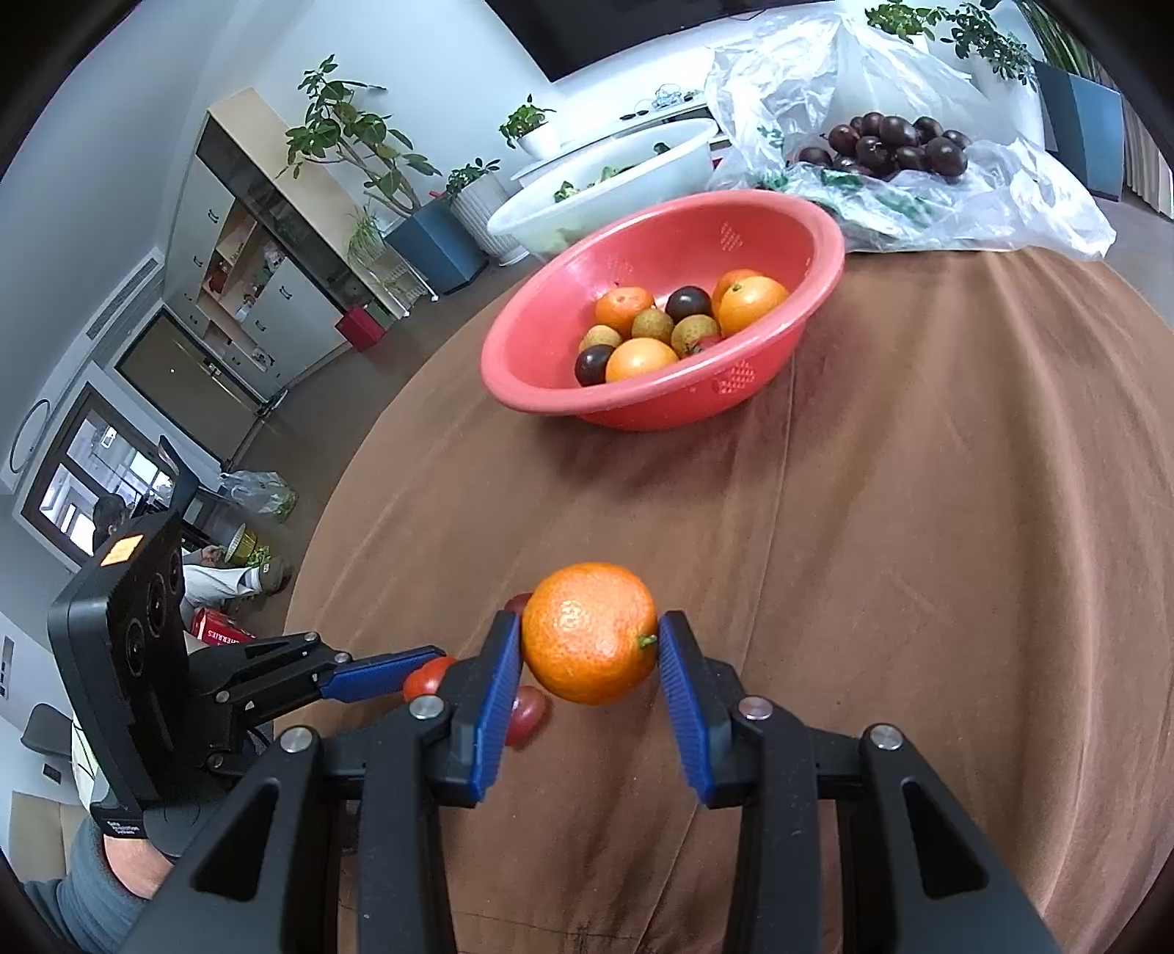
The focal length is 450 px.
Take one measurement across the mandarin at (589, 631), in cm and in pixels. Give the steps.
Real size ≈ 3.8 cm
Opposite edges: (589, 563), (589, 705)
Apparent size = 705 - 563 = 142 px
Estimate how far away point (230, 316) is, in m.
3.265
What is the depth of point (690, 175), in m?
0.265
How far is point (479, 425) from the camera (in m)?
0.302
